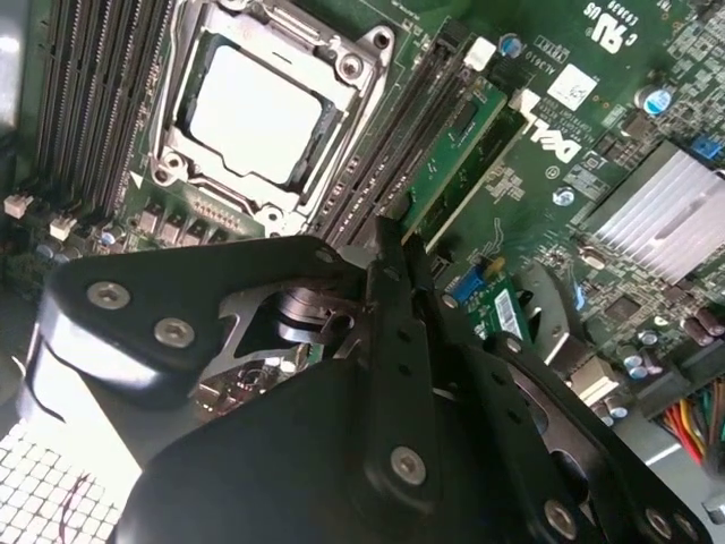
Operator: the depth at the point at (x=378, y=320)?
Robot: ~98 millimetres
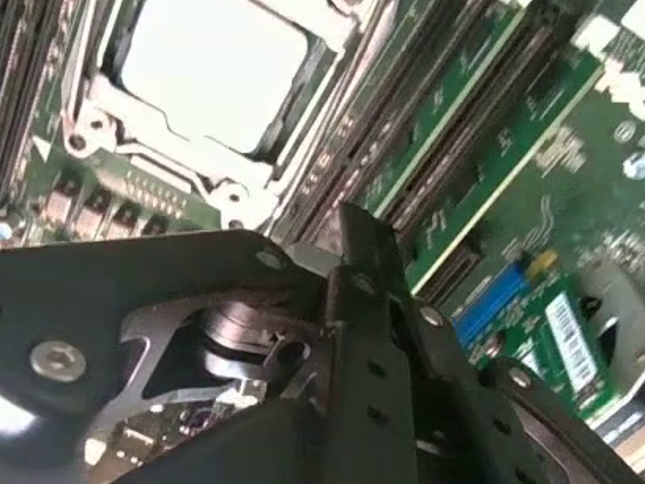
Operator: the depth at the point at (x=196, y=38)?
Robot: ~171 millimetres
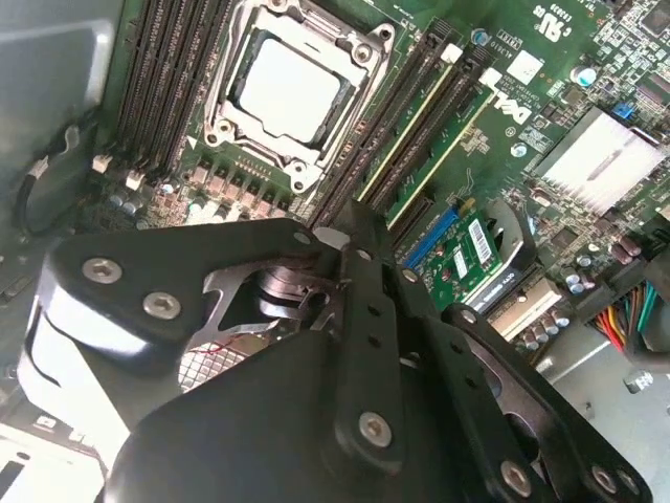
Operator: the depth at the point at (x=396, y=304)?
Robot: ~120 millimetres
